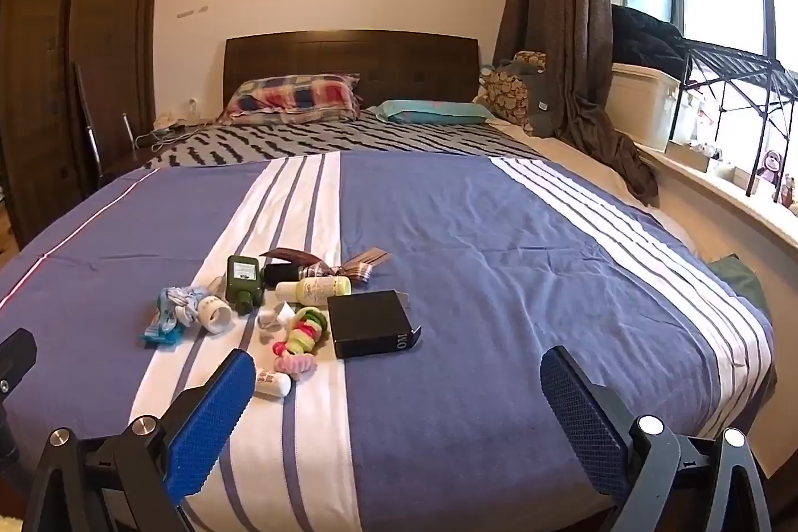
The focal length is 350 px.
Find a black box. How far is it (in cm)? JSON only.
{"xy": [369, 321], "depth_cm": 31.8}
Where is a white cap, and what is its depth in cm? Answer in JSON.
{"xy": [286, 290], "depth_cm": 37.0}
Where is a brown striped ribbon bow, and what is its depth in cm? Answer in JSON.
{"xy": [359, 267], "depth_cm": 41.0}
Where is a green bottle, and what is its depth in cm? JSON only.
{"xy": [242, 283], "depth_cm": 36.4}
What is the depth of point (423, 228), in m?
0.557
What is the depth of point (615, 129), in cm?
119.2
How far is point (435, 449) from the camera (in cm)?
23.7
